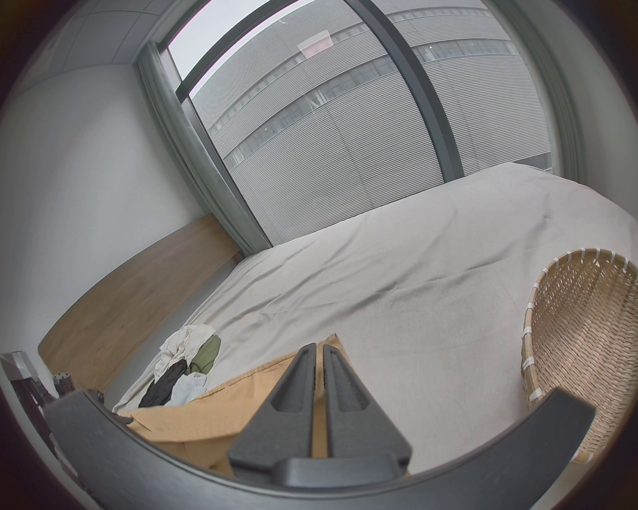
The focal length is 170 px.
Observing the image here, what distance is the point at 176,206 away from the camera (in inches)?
41.03

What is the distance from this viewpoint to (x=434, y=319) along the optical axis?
24.8cm

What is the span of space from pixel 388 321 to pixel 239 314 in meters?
0.521

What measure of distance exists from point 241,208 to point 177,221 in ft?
1.624

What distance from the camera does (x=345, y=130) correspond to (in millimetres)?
882

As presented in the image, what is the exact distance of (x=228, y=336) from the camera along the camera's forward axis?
0.503m

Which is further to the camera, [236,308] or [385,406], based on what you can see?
[236,308]

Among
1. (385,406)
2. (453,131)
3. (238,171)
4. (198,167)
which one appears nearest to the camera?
(385,406)

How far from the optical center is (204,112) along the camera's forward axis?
96.6cm

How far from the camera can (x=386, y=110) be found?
767 millimetres

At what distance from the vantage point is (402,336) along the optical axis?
256mm

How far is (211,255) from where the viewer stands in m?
1.136

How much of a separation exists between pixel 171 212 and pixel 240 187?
1.833ft

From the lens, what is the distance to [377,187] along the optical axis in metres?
0.995

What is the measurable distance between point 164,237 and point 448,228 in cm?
150.6

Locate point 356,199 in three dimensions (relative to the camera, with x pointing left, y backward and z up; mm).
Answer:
(-249, -1064, 363)

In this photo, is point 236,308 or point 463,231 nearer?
point 463,231

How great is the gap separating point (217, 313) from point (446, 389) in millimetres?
817

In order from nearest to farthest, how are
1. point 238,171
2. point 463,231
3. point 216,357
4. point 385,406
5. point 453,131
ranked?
point 385,406, point 463,231, point 216,357, point 453,131, point 238,171

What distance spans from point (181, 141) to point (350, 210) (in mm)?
1356

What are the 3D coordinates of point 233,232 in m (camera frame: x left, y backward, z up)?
(0.663, -1.269, 0.181)

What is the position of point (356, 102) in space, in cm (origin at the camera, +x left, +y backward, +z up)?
(-22.3, -78.2, 89.2)
